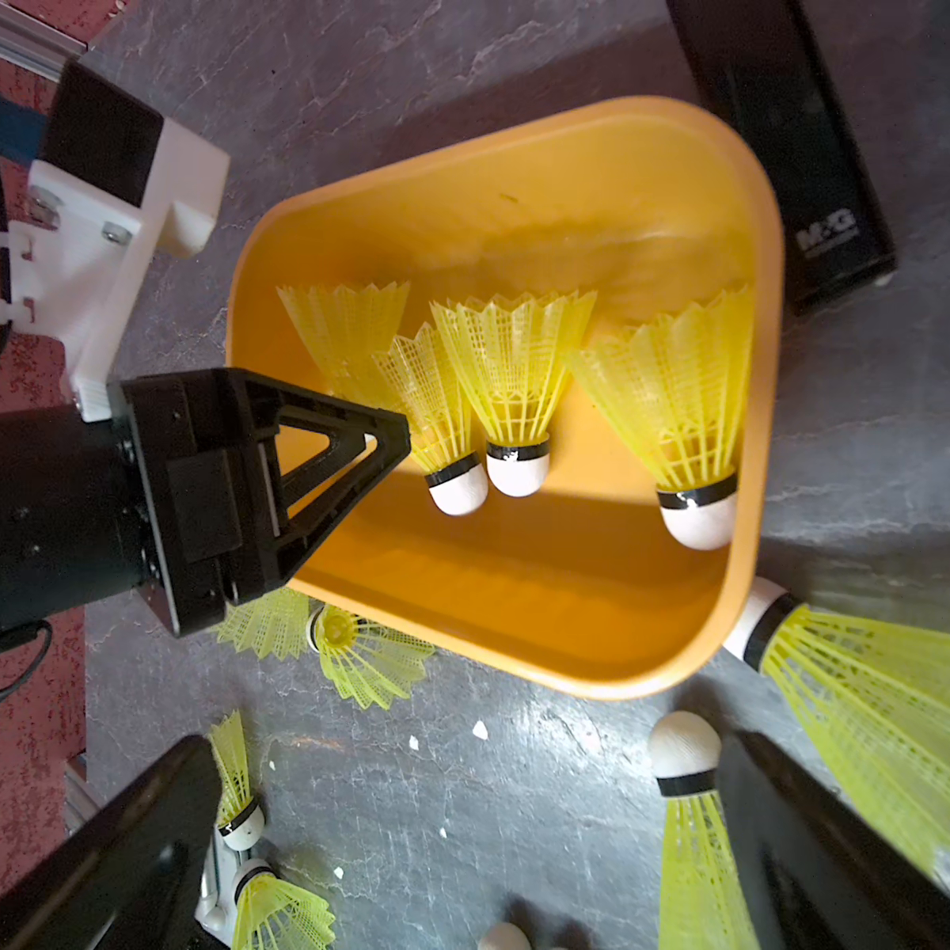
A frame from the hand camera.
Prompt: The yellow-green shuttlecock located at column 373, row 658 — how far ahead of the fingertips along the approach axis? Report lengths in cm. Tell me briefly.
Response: About 14.6 centimeters.

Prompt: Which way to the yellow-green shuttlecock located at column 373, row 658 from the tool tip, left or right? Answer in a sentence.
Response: The answer is left.

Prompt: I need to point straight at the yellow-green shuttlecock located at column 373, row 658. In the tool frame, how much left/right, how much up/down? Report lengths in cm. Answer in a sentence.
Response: Move the gripper 5.1 centimeters left and 12.3 centimeters down.

